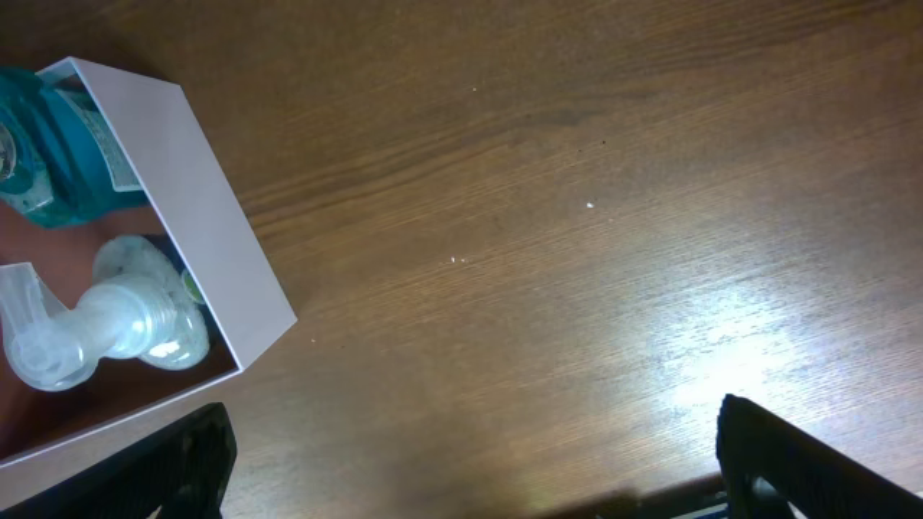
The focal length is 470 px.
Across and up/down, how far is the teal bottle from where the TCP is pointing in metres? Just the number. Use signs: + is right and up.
[-0.19, 0.01]
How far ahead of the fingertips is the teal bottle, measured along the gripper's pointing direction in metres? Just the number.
0.15
